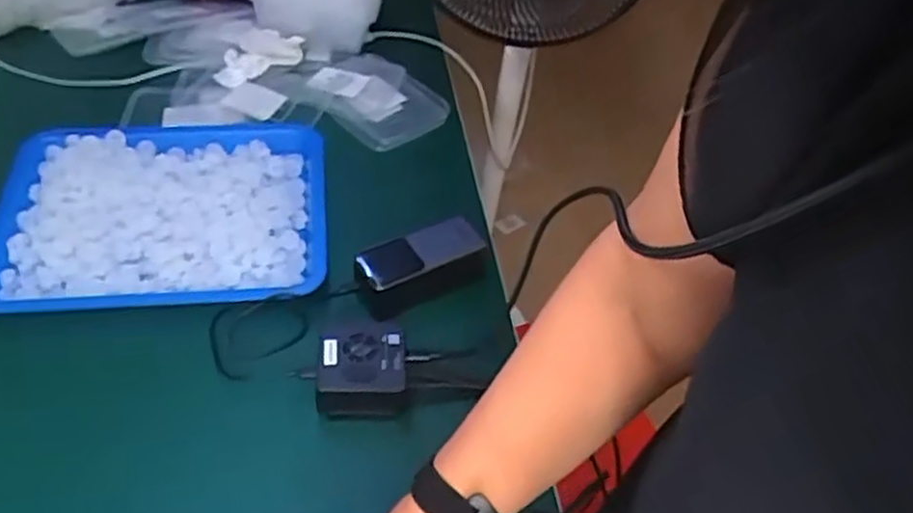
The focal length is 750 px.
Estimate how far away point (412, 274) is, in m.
0.717
